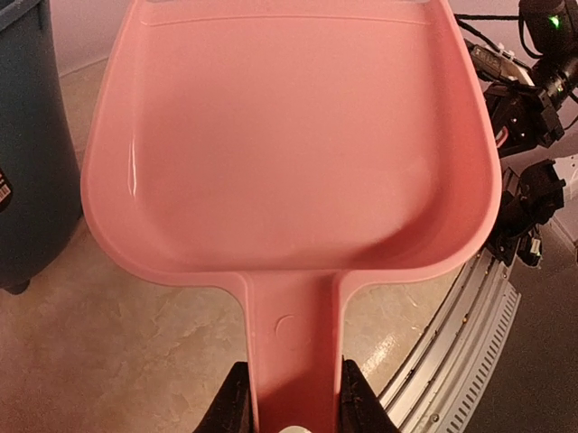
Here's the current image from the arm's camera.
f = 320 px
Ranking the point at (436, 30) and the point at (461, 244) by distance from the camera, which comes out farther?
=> The point at (436, 30).
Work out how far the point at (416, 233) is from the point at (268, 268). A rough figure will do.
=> Approximately 56 mm.
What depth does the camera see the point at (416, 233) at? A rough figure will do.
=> Approximately 112 mm.
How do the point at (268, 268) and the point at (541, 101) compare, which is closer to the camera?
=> The point at (268, 268).
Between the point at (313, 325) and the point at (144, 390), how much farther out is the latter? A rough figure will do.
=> Approximately 175 mm.
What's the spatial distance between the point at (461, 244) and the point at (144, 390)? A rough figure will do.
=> Approximately 301 mm.
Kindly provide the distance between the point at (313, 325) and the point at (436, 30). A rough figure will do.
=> Approximately 129 mm.
